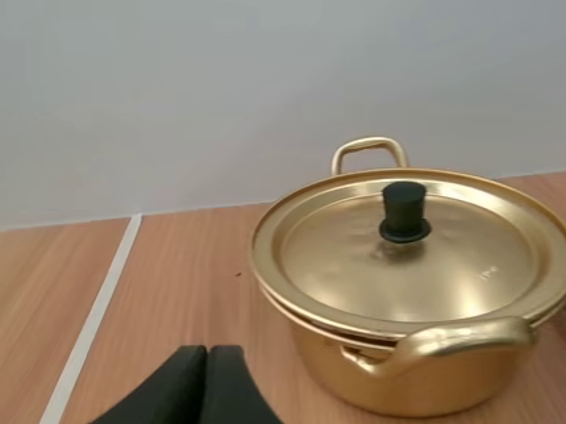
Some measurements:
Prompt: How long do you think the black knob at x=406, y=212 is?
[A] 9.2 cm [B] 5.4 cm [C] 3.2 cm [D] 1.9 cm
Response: [C] 3.2 cm

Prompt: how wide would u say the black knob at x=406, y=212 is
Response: 2.0 cm

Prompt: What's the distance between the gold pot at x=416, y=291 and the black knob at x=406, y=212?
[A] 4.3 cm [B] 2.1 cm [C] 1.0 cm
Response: [A] 4.3 cm

